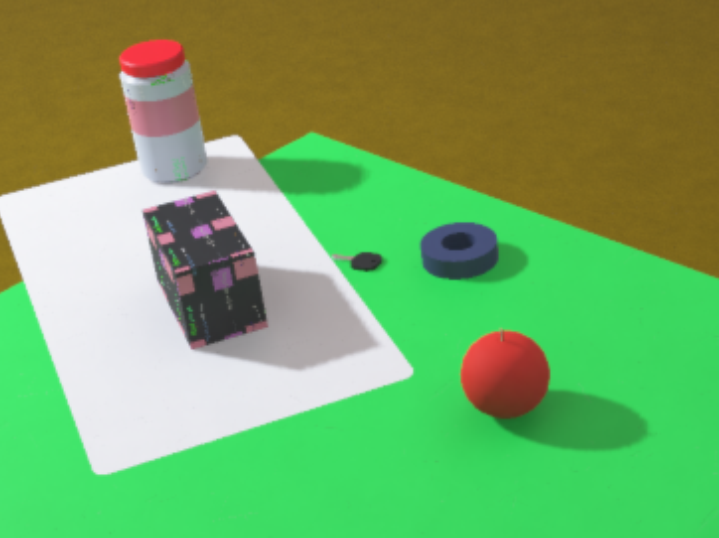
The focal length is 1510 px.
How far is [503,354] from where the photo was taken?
1136 mm

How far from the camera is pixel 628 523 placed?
3.444 feet

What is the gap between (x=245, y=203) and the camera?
1523 mm

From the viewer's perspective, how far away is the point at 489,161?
296.6cm

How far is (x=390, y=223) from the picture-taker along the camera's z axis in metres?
1.45

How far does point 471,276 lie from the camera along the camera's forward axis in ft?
4.43

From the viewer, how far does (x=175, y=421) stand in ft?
4.00

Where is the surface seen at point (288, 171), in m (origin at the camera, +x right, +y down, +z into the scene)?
(-0.073, -0.101, 1.572)

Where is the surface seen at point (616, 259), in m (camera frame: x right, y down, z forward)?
(0.231, -0.009, 1.349)

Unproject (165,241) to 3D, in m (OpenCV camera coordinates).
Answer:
(-0.167, -0.024, 1.315)

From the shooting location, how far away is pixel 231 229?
131.9cm

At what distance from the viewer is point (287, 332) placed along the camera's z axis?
1.31 meters

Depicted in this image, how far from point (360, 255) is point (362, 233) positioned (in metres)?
0.05
